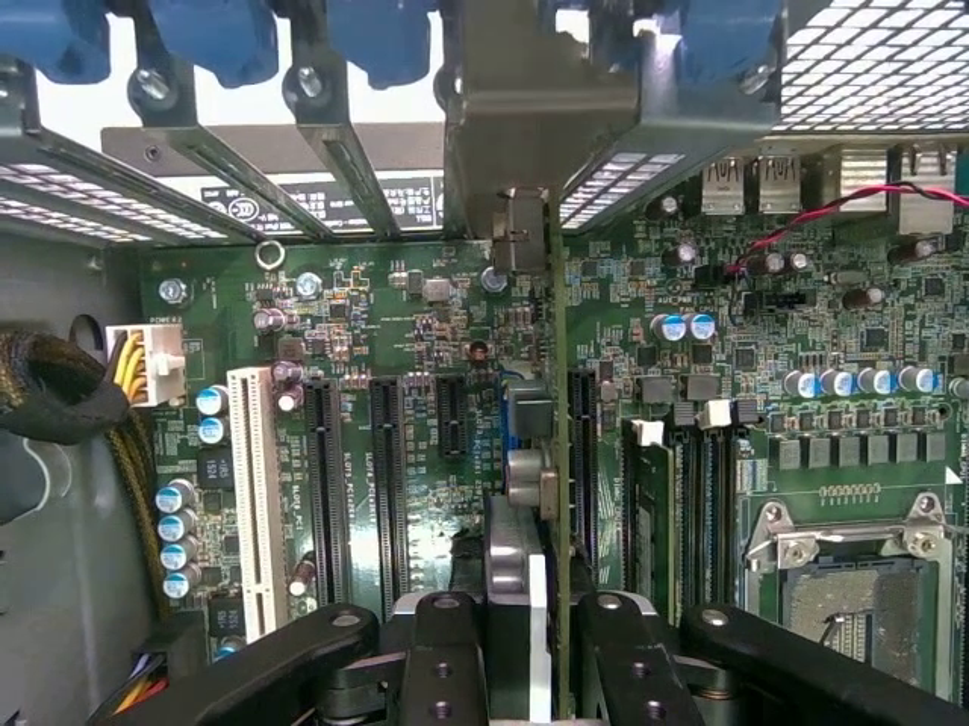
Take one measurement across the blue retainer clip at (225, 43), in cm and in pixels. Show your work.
Actual span ≈ 1.2 cm
Opposite edges: (164, 43), (276, 43)
Span in pixels = 276 − 164 = 112 px
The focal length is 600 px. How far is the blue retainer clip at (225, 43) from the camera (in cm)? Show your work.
Distance = focal length × actual span / span in pixels = 600 × 1.2 / 112 = 6.4 cm
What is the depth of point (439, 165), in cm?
11.0
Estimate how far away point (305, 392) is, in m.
0.184
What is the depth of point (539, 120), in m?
0.087
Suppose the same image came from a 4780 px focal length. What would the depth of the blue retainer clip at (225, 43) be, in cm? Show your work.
Distance = focal length × actual span / span in pixels = 4780 × 1.2 / 112 = 51.2 cm
